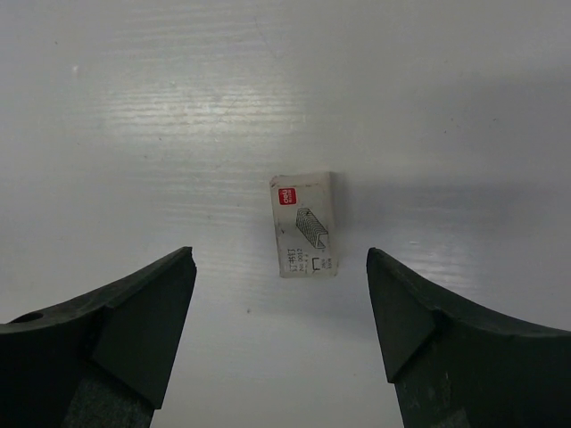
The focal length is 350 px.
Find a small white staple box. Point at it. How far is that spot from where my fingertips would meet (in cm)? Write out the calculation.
Where the fingertips would meet: pixel (279, 256), depth: about 14.9 cm
Small white staple box: pixel (305, 226), depth: about 17.8 cm
Ahead = object depth - fingertip depth = 17.8 - 14.9 = 2.9 cm
Right of the fingertips: about 1.2 cm
Down from the fingertips: about -1.2 cm
Total distance = sqrt(ahead^2 + right^2 + down^2) = sqrt(2.9^2 + 1.2^2 + (-1.2)^2) = 3.4 cm
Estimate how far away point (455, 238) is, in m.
0.186
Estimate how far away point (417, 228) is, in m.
0.187
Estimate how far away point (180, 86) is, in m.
0.186
